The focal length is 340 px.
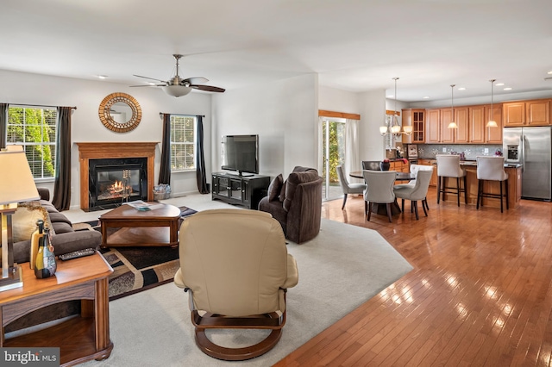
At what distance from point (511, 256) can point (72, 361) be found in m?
4.55

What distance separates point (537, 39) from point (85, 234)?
5531 millimetres

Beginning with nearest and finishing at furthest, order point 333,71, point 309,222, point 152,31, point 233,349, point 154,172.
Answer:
point 233,349 < point 152,31 < point 309,222 < point 333,71 < point 154,172

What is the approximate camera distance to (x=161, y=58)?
5105 mm

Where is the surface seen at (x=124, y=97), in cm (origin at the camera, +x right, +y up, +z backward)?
(-332, 188, -741)

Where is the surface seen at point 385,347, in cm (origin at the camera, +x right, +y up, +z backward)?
(73, -110, -225)

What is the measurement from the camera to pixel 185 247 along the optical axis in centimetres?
212

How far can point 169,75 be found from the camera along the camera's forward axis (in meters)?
6.32

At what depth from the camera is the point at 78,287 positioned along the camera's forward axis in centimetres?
203

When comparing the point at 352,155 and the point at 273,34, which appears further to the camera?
the point at 352,155

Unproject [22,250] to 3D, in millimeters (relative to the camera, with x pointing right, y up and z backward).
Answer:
(-1702, -449, -2268)

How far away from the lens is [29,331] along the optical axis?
2.28 m

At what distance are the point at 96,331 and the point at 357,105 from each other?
784cm

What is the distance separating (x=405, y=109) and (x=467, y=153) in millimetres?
2187

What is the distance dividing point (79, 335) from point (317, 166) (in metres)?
5.09

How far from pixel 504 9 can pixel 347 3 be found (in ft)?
5.19

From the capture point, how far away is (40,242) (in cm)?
200

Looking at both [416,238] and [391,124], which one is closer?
[416,238]

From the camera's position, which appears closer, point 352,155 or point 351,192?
point 351,192

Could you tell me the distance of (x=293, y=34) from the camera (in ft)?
13.3

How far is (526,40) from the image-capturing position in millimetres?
4309

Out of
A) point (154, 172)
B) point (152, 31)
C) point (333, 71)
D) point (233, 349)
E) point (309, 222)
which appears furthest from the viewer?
point (154, 172)

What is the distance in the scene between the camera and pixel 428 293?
307 cm
